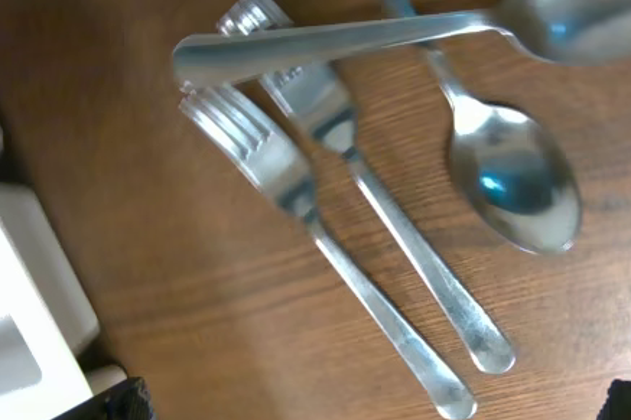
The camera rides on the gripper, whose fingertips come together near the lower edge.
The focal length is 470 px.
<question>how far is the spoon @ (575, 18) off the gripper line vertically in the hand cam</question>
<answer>0.072 m up.</answer>
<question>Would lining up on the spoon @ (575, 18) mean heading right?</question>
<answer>Yep.</answer>
